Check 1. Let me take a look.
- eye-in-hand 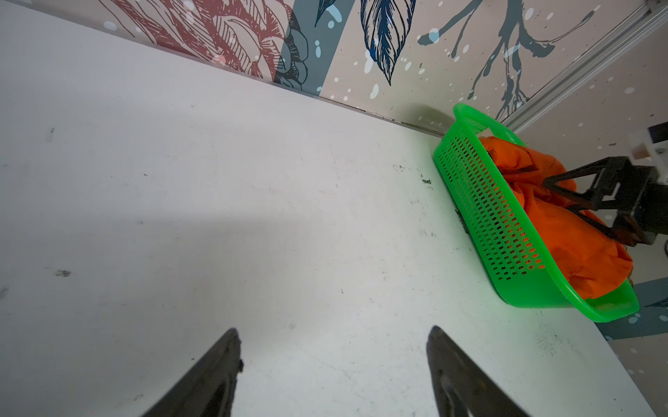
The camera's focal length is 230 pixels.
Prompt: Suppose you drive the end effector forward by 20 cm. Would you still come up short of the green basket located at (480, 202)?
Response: yes

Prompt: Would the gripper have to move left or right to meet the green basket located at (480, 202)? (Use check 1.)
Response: right

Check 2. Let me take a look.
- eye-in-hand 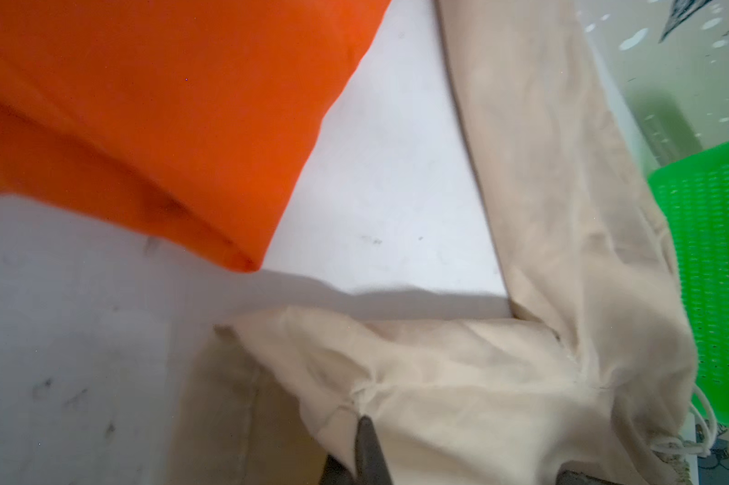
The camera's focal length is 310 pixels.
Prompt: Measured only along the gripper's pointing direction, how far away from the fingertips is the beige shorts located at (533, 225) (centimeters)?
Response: 10.6 cm

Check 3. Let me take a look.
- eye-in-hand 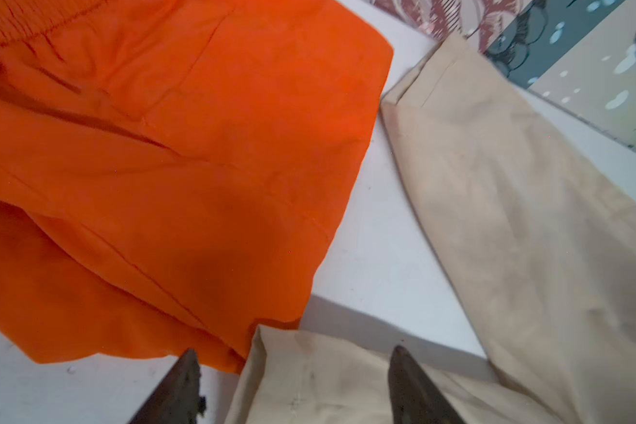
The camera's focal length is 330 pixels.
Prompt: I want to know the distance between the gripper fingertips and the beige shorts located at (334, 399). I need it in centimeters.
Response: 8.2 cm

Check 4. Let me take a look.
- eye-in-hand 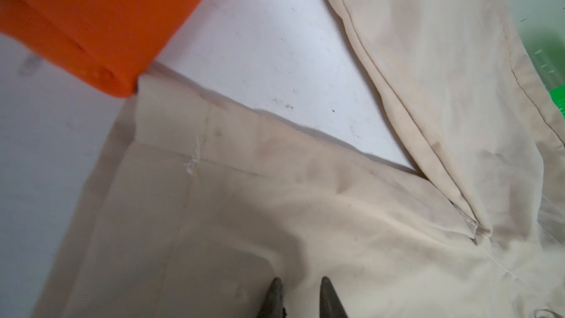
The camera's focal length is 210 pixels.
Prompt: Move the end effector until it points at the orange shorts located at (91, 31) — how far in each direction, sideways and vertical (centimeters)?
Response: left: 5.1 cm and up: 9.2 cm

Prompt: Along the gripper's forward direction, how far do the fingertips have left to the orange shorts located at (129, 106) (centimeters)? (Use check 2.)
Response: 0.6 cm

